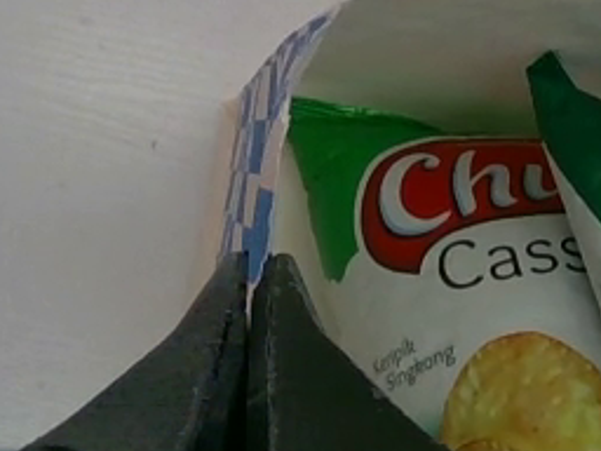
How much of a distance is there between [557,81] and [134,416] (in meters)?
0.232

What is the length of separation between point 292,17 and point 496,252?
149 millimetres

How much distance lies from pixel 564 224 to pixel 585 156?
2.9cm

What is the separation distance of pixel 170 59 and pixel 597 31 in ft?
0.632

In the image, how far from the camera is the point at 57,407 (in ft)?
1.247

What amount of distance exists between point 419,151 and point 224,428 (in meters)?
0.259

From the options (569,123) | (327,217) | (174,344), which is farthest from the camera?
(327,217)

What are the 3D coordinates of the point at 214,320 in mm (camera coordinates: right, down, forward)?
(-10, 11, 114)

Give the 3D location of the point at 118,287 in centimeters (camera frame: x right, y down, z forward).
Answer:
(-7.5, 2.5, 38.3)

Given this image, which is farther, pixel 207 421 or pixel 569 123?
pixel 569 123

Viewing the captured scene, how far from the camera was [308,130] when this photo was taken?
0.363m

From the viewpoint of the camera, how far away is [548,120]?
0.287 m

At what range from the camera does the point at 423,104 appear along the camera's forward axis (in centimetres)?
33.4

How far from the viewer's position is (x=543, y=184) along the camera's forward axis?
31.2 centimetres

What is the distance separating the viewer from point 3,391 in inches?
14.92

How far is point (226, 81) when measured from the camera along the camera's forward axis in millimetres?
388

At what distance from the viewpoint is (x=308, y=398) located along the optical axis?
3.56 inches

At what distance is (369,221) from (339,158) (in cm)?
3.3

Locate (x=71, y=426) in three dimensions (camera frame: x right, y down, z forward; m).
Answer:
(-0.021, 0.018, 0.085)

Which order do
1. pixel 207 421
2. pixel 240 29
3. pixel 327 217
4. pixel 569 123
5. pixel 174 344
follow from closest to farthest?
pixel 207 421 < pixel 174 344 < pixel 569 123 < pixel 327 217 < pixel 240 29

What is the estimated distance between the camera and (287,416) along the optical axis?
0.085m

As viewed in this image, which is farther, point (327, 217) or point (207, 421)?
point (327, 217)
